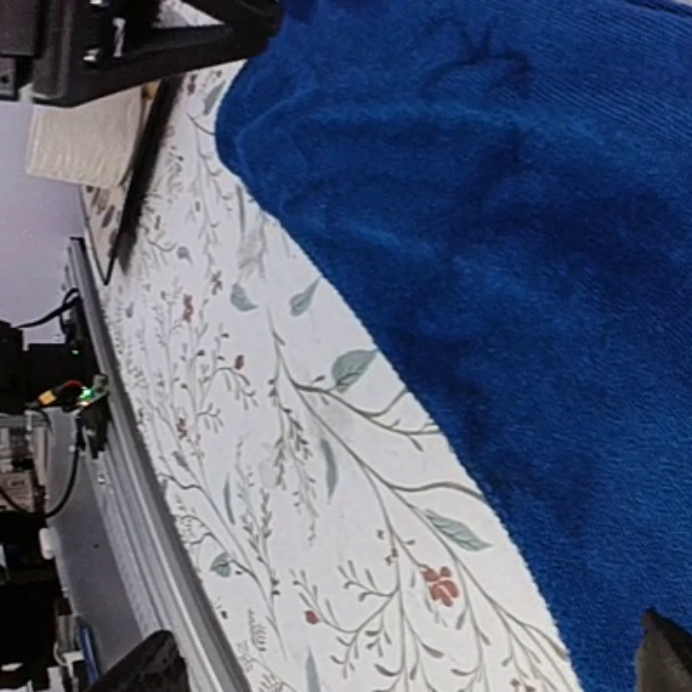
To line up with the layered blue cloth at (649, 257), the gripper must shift right.
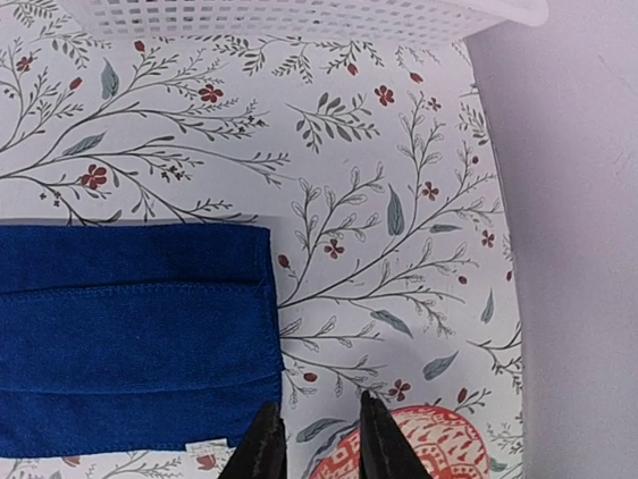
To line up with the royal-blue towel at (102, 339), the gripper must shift left.
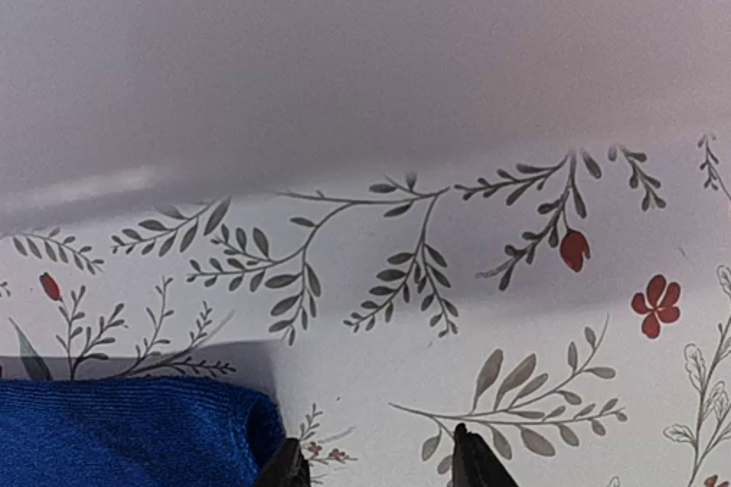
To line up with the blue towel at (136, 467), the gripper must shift left.
